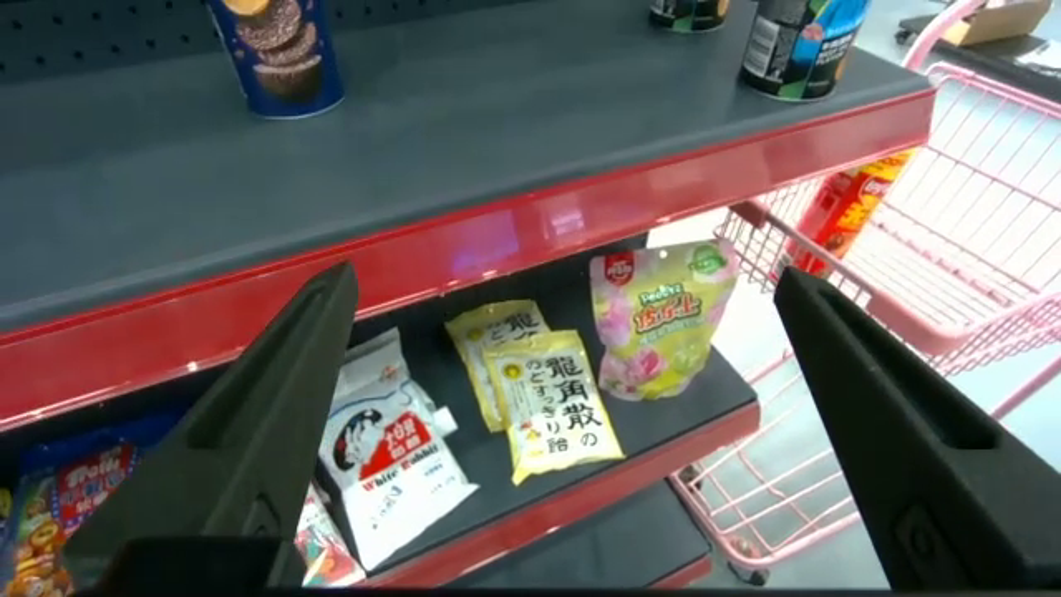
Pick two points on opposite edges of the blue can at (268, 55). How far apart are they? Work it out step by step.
Real size ≈ 6.2 cm
Edges: (234, 64), (331, 40)
Apparent size = sqrt((331 - 234)^2 + (64 - 40)^2) = 100 px
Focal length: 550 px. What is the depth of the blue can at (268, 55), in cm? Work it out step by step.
Distance from the camera = focal length * real size / apparent size = 550 * 6.2 / 100 = 34.1 cm
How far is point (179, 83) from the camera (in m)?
0.410
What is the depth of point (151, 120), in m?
0.369
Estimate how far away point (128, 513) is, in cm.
6.6
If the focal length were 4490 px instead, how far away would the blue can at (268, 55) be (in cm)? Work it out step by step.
Distance from the camera = focal length * real size / apparent size = 4490 * 6.2 / 100 = 278.4 cm
